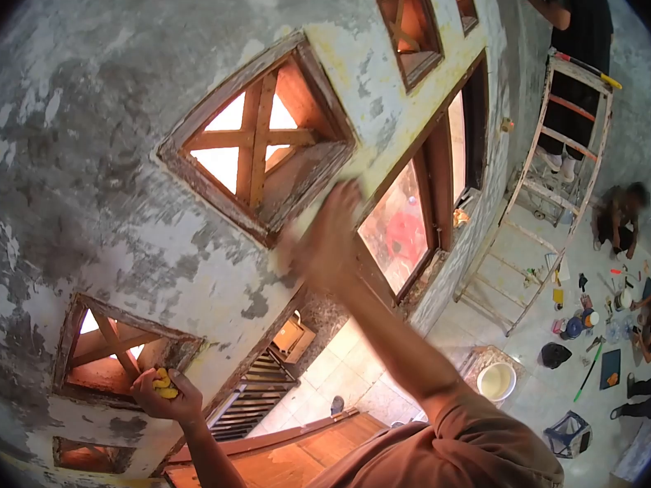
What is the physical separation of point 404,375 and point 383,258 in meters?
0.518

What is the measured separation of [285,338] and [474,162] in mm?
2321

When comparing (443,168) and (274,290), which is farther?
(443,168)

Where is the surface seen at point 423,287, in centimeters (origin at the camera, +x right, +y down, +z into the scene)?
(47.3, 20.9, 115.0)

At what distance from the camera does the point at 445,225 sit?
998 mm

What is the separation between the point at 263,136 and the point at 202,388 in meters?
0.417

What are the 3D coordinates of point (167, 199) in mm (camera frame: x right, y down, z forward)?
(-152, -43, 206)

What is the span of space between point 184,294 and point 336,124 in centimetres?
29.4

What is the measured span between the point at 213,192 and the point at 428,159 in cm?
67.1

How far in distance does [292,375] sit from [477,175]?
261.8 cm

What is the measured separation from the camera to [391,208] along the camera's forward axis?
101.15 inches

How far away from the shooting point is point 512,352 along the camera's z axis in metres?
1.740

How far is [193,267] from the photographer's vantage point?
25.9cm

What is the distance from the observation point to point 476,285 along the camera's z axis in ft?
7.064

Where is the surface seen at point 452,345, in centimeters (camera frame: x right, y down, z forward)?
(108.8, 86.3, 184.8)

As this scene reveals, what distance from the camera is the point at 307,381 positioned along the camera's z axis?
247.3 centimetres

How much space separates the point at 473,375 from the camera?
1.152 m

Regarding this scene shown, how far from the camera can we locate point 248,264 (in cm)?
31.6

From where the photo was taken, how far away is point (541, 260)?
6.309 ft
